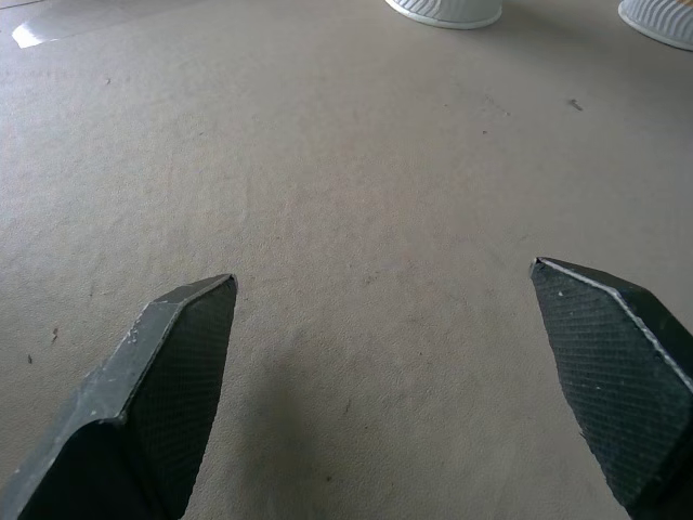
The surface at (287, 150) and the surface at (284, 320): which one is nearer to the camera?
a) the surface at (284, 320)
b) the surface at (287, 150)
a
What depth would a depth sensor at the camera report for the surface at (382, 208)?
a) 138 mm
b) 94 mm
a
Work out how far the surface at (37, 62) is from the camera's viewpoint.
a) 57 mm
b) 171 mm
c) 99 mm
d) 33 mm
b
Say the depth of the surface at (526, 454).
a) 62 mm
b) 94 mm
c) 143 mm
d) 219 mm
b
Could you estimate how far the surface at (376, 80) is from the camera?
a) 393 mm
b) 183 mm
b
